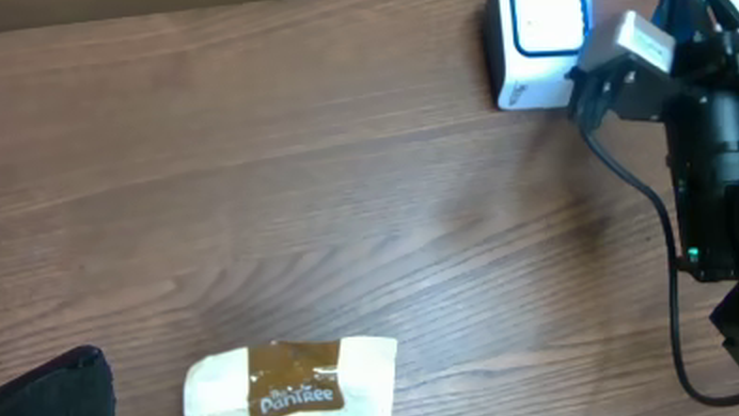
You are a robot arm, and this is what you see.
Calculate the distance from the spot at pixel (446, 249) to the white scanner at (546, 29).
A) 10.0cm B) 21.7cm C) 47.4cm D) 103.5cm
B
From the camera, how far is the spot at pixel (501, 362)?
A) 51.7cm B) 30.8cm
A
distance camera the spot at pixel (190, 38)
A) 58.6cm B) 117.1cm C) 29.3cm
A
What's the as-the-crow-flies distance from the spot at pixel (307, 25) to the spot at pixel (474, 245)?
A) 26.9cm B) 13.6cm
A
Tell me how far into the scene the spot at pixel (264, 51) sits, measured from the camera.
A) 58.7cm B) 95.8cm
A
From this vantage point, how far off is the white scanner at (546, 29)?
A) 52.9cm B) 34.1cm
A
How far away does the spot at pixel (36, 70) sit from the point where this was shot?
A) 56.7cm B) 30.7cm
A
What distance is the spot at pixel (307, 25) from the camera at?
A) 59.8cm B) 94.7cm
A
